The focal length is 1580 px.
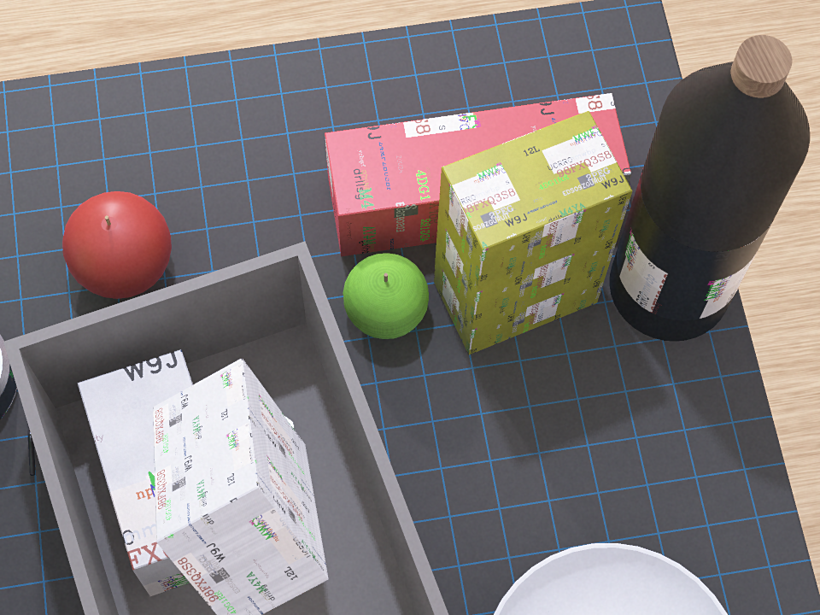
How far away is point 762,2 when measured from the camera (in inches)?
76.73

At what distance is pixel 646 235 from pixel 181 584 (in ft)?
1.253

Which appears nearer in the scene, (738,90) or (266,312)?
(738,90)

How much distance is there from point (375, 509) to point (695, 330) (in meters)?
0.257

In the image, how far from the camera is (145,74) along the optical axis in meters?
1.205

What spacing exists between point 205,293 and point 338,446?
0.152 metres

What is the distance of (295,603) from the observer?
105.1 cm

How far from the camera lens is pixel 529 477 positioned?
1.088 meters

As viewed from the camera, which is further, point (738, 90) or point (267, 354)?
point (267, 354)

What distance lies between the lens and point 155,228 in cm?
109.3

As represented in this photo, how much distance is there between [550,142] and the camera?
0.982m

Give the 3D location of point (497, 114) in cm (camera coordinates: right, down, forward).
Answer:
(6.2, -13.6, 111.7)

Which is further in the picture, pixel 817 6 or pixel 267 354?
pixel 817 6

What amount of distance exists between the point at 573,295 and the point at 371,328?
142 mm

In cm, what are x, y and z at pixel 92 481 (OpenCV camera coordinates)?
(-21.6, 11.9, 108.1)

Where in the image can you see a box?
(235, 494)

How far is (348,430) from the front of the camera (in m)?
1.087

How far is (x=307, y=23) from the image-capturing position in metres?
1.929
